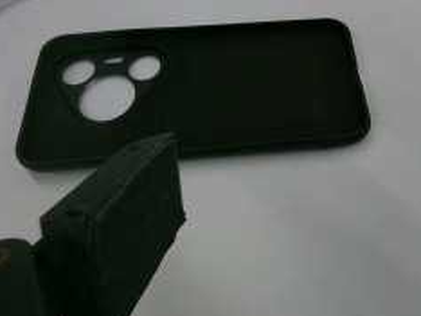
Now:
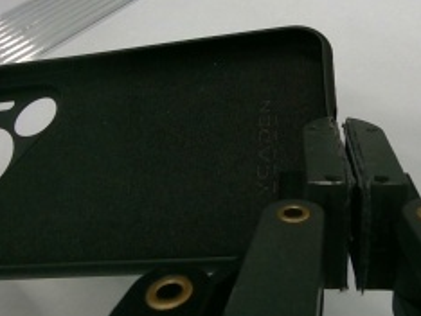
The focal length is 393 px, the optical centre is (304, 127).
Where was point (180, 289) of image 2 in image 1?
on the gripper
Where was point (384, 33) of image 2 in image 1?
out of view
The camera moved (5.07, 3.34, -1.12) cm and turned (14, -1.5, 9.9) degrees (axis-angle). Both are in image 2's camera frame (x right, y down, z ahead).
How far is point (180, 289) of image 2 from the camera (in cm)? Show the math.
Same point in image 1: it moves with the camera, so can't triangulate
Depth: about 5.5 cm
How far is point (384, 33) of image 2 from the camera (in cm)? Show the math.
Same point in image 1: out of view, so can't triangulate
Depth: about 26.3 cm
